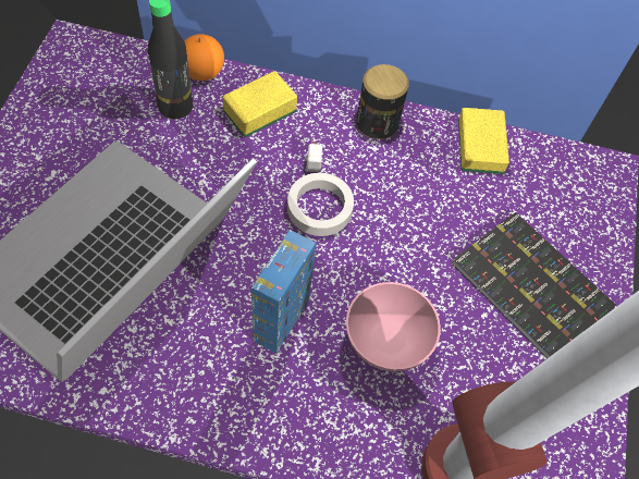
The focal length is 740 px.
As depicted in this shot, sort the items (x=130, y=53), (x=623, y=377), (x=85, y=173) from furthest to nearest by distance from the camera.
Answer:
1. (x=130, y=53)
2. (x=85, y=173)
3. (x=623, y=377)

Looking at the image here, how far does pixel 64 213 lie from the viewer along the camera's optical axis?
1135 mm

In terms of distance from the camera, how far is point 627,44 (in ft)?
4.930

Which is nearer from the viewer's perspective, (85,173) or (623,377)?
(623,377)

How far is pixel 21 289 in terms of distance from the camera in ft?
3.500

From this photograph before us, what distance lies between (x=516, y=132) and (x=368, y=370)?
20.49 inches

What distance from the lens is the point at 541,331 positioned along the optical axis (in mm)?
1086

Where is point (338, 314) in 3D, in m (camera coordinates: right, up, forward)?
(0.027, -0.111, 1.094)

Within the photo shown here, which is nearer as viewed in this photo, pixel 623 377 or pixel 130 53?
pixel 623 377

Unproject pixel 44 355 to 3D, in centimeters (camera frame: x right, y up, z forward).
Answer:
(-38.4, -16.2, 101.9)

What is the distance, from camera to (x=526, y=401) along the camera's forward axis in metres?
0.728

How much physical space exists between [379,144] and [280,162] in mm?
174

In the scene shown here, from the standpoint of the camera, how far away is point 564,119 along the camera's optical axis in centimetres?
171.9

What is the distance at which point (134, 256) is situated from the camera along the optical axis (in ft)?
3.625

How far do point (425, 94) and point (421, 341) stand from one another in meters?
0.860

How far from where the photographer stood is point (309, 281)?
103.4cm

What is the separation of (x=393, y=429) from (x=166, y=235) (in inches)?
17.52

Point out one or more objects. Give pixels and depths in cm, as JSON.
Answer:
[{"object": "box", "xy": [282, 291], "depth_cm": 91.4}, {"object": "can", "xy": [381, 101], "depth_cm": 117.7}, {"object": "charger", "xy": [315, 157], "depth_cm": 119.6}, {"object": "bottle", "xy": [169, 61], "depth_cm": 114.0}]
